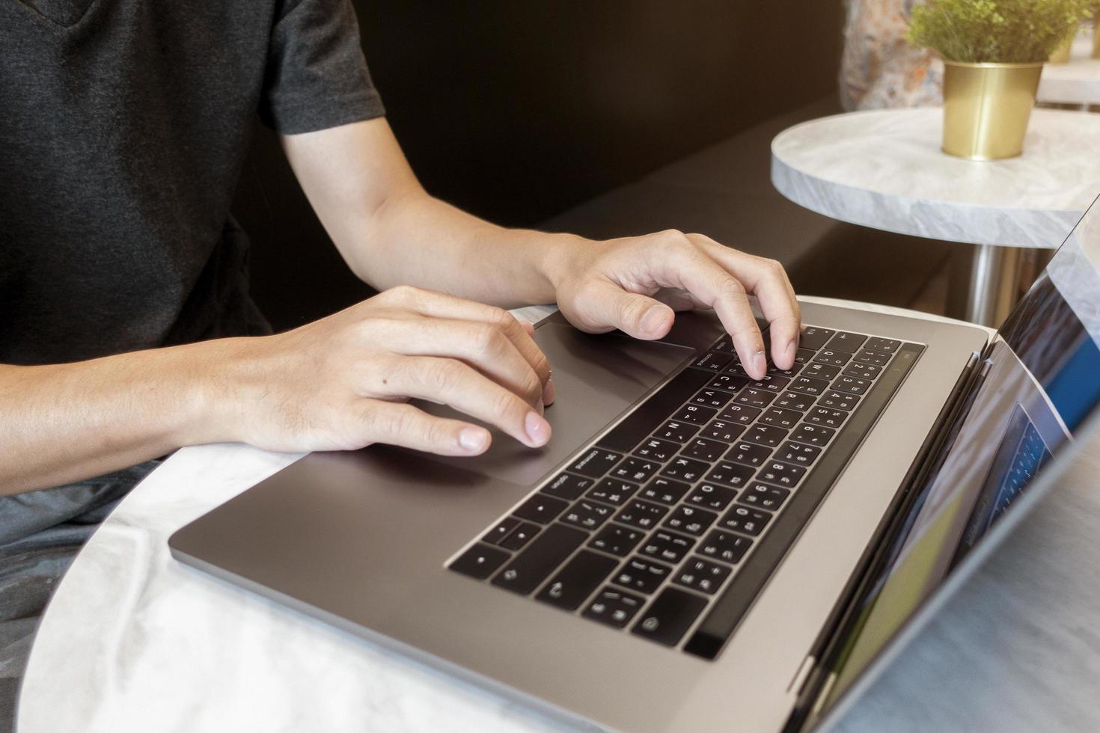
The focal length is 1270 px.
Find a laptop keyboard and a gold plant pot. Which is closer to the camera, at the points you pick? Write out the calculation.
Laptop keyboard: at (695, 491), depth ≈ 59.0 cm
Gold plant pot: at (988, 108), depth ≈ 121.8 cm
Compare the depths: 59.0 < 121.8
Closer to the camera: laptop keyboard
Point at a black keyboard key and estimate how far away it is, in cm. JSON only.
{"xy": [653, 411], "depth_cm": 67.7}
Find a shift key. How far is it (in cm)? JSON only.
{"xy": [539, 559], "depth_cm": 54.8}
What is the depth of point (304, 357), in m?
0.70
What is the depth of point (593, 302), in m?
0.77
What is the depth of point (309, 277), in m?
1.45
